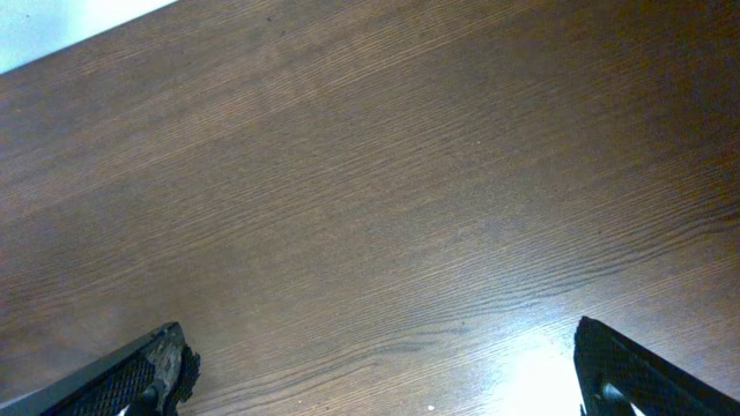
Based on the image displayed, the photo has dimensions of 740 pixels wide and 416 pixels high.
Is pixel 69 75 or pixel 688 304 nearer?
pixel 688 304

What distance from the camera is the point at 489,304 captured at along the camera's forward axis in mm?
371

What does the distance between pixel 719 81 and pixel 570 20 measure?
0.516 feet

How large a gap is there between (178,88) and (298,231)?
0.194 metres

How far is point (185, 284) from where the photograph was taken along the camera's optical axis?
1.252ft

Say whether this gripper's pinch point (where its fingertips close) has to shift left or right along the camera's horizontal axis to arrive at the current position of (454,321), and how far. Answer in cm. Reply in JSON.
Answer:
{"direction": "right", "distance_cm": 8.8}

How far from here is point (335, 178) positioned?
378mm

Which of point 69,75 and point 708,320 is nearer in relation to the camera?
point 708,320

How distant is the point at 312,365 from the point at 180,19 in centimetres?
38.1

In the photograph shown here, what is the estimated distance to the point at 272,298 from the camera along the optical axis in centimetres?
37.8

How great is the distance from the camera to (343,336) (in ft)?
1.232

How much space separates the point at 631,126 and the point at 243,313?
1.417ft

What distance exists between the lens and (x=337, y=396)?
1.230 ft

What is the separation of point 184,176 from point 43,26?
0.207 m

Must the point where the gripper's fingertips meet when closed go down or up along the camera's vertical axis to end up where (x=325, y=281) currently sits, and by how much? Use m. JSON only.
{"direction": "down", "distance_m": 0.040}

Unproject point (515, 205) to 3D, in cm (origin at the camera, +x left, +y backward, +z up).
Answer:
(-14.7, -37.2, 0.1)

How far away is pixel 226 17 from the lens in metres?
0.385

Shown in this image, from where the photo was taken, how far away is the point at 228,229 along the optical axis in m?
0.381

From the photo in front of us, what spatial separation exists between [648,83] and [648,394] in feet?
1.350

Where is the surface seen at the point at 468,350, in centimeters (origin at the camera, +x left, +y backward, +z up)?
(-10.1, -37.1, -14.3)

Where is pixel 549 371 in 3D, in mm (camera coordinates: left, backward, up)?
(-181, -369, -164)

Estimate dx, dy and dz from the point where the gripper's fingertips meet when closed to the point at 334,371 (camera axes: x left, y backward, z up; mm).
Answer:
(32, -281, -131)

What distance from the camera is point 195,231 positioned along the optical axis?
1.254 ft

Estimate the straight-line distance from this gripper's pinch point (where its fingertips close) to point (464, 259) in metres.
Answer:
0.295
